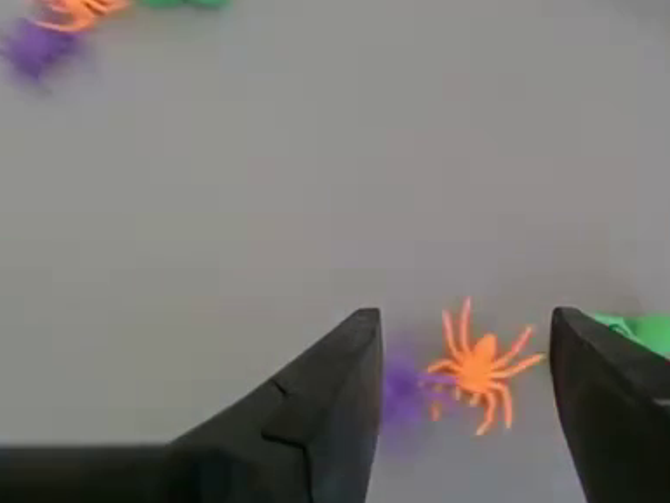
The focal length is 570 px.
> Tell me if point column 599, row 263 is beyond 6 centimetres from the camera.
Yep
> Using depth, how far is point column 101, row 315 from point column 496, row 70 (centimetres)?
13.8 centimetres
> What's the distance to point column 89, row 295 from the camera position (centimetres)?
17.2 centimetres
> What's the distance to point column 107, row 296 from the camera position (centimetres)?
17.1 centimetres
